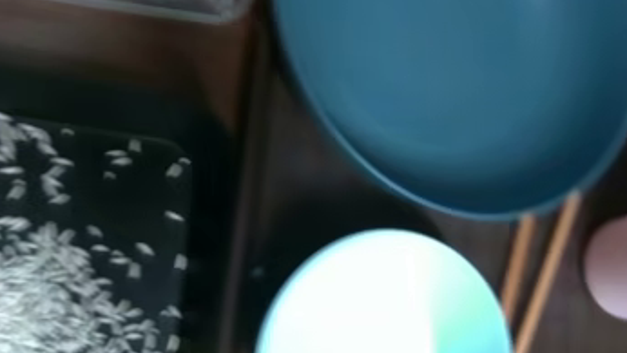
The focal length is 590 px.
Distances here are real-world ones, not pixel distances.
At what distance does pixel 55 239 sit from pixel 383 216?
160mm

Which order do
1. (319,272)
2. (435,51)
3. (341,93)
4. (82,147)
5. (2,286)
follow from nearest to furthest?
1. (2,286)
2. (82,147)
3. (319,272)
4. (341,93)
5. (435,51)

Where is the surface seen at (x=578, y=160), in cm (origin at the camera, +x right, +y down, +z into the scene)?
(13.3, -0.7, 30.4)

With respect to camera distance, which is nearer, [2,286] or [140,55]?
[2,286]

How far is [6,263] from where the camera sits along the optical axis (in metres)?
0.24

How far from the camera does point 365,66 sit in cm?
31.5

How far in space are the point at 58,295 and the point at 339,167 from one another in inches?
5.78

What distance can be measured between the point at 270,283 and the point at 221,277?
28mm

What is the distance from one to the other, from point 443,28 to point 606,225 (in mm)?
150

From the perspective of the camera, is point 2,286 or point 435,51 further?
point 435,51

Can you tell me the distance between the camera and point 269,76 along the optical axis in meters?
0.29

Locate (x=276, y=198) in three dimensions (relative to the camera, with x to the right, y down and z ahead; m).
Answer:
(-0.018, 0.011, 0.287)

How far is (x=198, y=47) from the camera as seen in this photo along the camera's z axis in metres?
0.29

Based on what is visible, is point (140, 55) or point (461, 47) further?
point (461, 47)

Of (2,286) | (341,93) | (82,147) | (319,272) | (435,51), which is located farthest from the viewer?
(435,51)

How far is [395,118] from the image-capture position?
0.32 meters

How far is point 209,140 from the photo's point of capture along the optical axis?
28.0cm

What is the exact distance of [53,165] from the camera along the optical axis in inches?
9.87

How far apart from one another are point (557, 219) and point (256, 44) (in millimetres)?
197

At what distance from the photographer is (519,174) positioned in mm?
310

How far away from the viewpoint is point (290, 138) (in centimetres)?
29.5

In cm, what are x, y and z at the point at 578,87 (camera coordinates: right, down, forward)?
(14.3, -4.7, 33.1)

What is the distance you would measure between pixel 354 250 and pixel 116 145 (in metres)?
0.12
